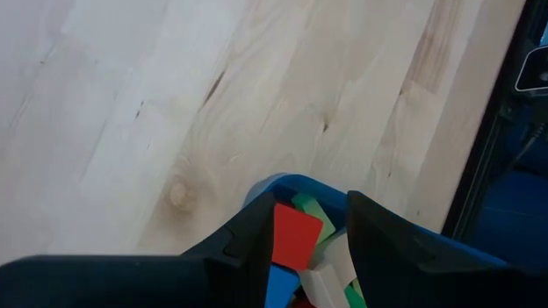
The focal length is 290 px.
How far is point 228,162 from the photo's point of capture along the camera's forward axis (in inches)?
8.03

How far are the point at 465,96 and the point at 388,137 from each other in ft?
0.295

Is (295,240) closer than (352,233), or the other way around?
(352,233)

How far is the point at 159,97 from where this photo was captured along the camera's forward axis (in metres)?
0.191

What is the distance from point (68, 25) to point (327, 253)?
21.7cm

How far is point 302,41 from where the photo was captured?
216mm

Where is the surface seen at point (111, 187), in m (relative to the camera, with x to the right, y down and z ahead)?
(-0.106, 0.022, 0.185)

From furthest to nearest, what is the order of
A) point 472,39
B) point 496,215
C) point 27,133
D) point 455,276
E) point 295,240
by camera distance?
point 496,215 > point 472,39 > point 27,133 > point 295,240 > point 455,276

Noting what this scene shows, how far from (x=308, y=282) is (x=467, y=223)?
0.585ft

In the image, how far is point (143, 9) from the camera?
0.188m

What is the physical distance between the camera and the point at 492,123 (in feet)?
0.859

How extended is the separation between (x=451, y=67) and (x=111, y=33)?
27.3cm

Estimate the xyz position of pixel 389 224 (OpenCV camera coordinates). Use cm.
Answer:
(3.1, 1.9, 7.6)

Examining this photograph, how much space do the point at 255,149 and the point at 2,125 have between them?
0.155 meters

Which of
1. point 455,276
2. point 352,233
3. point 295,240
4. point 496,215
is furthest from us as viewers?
point 496,215

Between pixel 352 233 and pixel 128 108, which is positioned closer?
pixel 352 233

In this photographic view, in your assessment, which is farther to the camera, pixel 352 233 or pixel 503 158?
pixel 503 158

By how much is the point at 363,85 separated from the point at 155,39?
158 millimetres

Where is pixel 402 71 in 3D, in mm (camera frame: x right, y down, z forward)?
(109, -70, 239)

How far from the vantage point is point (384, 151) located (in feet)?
0.774

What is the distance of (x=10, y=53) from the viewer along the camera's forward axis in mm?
170

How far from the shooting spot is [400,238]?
0.223ft

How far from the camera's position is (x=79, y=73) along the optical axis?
0.588 feet
